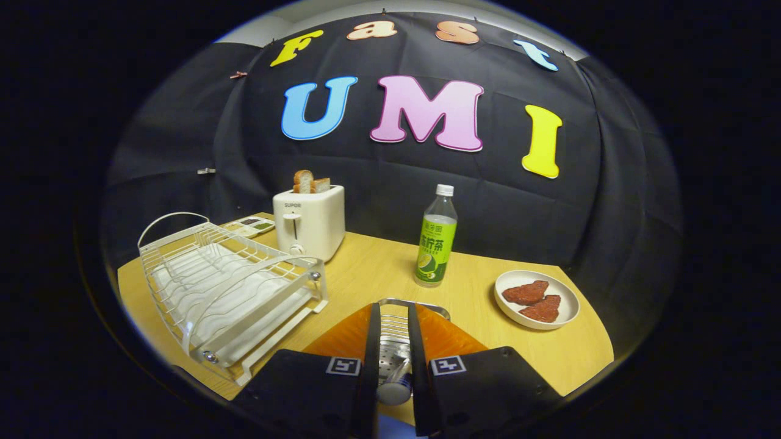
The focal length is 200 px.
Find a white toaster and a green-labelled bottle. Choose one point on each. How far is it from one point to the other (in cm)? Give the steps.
White toaster: at (307, 212), depth ~ 34.5 cm
Green-labelled bottle: at (440, 218), depth ~ 32.9 cm
Gap in the image plane ~ 23.9 cm
Depth gap = 34.5 - 32.9 = 1.6 cm
Total distance = sqrt(gap in the image plane**2 + depth gap**2) = sqrt(23.9**2 + 1.6**2) = 24.0 cm
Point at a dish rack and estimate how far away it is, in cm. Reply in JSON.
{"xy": [237, 290], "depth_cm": 25.9}
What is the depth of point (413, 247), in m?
0.559
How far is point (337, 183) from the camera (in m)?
0.630
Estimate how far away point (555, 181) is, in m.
0.516
